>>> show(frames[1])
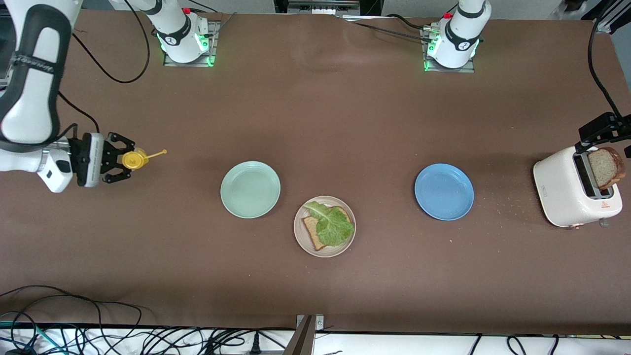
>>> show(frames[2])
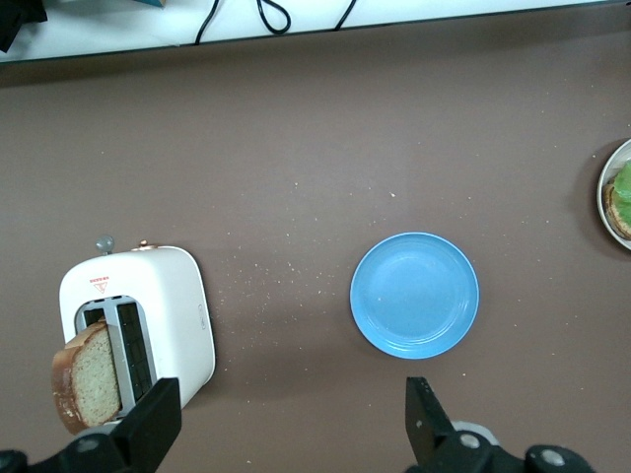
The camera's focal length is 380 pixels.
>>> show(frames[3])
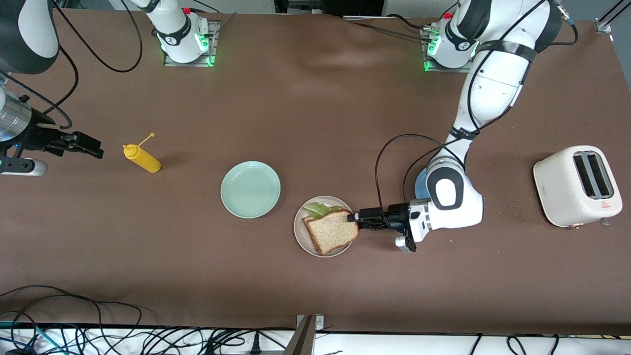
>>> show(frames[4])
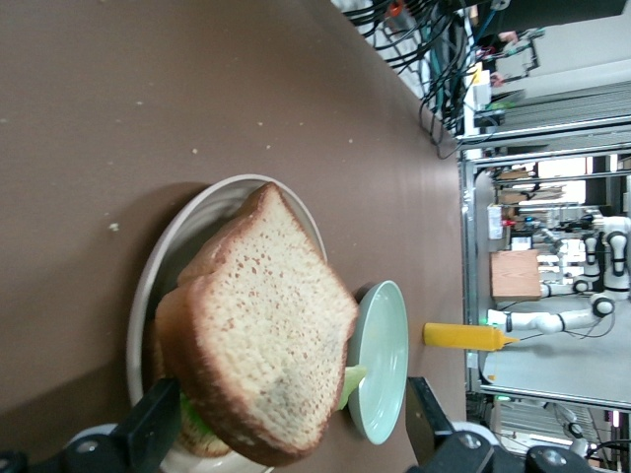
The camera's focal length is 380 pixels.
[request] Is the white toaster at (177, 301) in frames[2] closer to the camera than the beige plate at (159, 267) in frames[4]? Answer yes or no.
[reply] No.
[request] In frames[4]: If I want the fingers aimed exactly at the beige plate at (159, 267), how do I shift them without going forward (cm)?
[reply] 7.5 cm to the left, then 4.4 cm up.
